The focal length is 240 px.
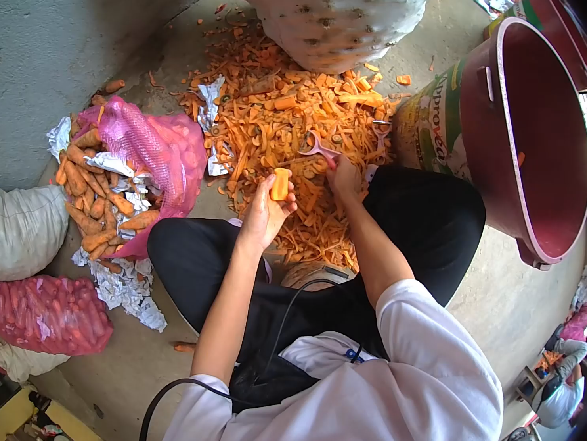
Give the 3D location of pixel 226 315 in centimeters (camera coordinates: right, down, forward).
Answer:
(-9.7, 14.3, 33.6)

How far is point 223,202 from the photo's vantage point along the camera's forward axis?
74.6 cm

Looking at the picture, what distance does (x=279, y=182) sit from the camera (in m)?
0.404

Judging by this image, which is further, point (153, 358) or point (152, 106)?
point (153, 358)

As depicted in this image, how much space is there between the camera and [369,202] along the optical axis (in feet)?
2.093

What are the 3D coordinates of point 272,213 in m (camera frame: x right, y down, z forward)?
(-0.036, -0.012, 0.416)

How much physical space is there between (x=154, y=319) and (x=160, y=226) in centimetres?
63.6

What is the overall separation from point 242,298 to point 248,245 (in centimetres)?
8.4

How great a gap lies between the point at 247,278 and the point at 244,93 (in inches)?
20.14

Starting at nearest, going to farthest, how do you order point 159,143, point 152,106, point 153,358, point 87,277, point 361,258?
point 361,258 → point 159,143 → point 152,106 → point 87,277 → point 153,358

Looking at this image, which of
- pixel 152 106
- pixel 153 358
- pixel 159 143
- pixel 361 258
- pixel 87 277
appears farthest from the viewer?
pixel 153 358

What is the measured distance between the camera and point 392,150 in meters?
0.692

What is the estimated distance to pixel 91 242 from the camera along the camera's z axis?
1.522 ft

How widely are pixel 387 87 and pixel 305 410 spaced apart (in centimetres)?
83.2

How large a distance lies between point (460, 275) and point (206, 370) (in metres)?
0.410

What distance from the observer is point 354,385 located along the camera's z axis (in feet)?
0.776

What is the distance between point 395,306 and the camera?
0.895ft

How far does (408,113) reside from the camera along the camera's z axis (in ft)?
1.831

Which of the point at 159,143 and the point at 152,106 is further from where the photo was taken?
the point at 152,106

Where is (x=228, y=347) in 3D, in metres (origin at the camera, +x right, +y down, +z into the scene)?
(-0.093, 0.191, 0.321)

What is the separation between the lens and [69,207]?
48.0 cm

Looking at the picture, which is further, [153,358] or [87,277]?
[153,358]

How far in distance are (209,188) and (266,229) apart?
42.2cm
